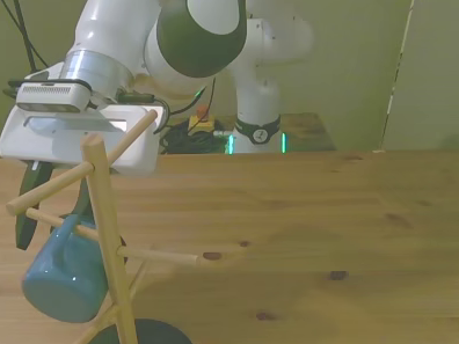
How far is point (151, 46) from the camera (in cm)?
56.7
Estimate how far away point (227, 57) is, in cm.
51.6
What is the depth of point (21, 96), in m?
0.545
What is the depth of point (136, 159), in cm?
46.7
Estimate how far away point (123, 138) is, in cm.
48.0
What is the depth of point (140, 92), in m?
0.599
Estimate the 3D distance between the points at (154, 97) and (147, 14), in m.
0.127
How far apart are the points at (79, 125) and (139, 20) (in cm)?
15.0
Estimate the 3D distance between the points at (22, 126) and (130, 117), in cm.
14.3
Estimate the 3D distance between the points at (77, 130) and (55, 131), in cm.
3.0
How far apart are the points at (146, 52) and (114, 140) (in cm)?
15.1
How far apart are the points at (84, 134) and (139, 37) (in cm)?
14.1
